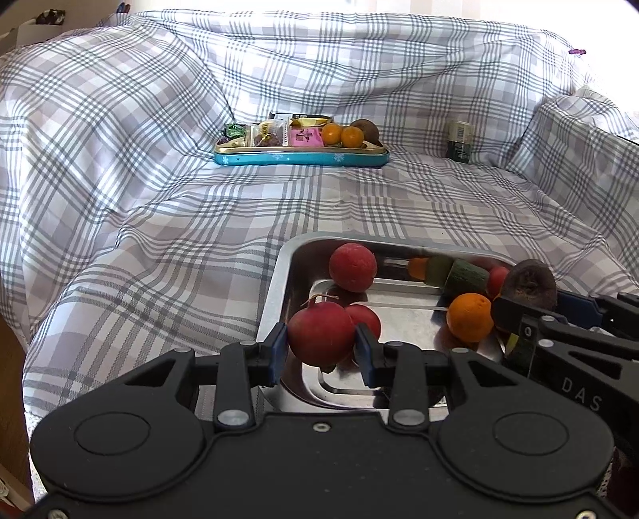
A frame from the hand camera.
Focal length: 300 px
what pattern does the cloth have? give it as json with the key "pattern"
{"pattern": "plaid"}
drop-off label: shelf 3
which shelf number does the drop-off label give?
The label says shelf 3.
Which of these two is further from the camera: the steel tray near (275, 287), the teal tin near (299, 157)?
teal tin
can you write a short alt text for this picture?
A black robot gripper reaches toward a shiny metal tray of fruit, with a smaller tray of items behind it.
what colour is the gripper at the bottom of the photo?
black
